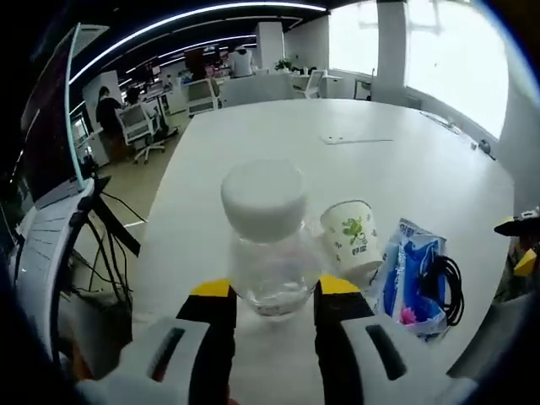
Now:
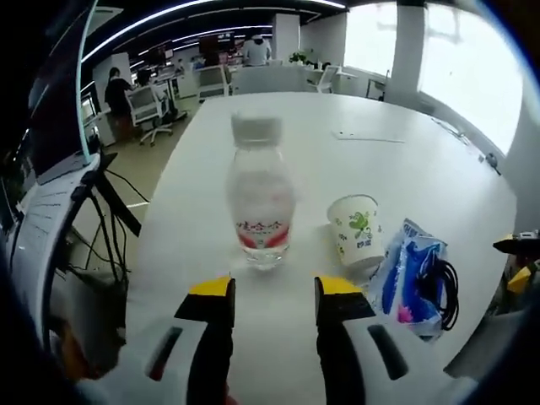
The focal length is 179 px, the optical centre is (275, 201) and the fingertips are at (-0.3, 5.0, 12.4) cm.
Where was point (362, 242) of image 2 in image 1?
[357, 249]
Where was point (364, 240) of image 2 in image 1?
[359, 246]
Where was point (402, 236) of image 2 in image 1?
[399, 237]
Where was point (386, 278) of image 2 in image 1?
[385, 280]
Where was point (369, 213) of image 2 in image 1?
[363, 218]
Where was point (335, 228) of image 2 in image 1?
[329, 236]
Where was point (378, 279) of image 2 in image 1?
[378, 283]
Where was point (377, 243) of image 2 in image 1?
[373, 248]
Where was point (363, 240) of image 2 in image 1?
[358, 246]
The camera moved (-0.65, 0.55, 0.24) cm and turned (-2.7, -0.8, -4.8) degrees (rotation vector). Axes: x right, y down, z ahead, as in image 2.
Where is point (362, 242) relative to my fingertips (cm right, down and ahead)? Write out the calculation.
In image 1: (357, 249)
Lens distortion: small
With the camera's turn undone = (357, 249) rotated by (2.7, 0.8, 4.8) degrees = (355, 247)
Shift in x = 355 − 362 = -7 px, too small to triangulate
Estimated depth ≈ 16.9 cm
Right of the camera ≈ 9.3 cm
Down from the camera ≈ 4.4 cm
Offset = (right, down, depth) − fingertips = (9.3, 4.4, 16.9) − (-0.3, 5.0, 12.4) = (9.6, -0.6, 4.5) cm
Is that point where the fingertips would close? no
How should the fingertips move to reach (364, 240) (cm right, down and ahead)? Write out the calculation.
In image 1: (359, 246)
Lens distortion: too large to triangulate
Estimated depth ≈ 16.9 cm
Right of the camera ≈ 9.5 cm
Down from the camera ≈ 4.2 cm
Offset = (right, down, depth) − fingertips = (9.5, 4.2, 16.9) − (-0.3, 5.0, 12.4) = (9.8, -0.8, 4.5) cm
Is that point where the fingertips would close? no
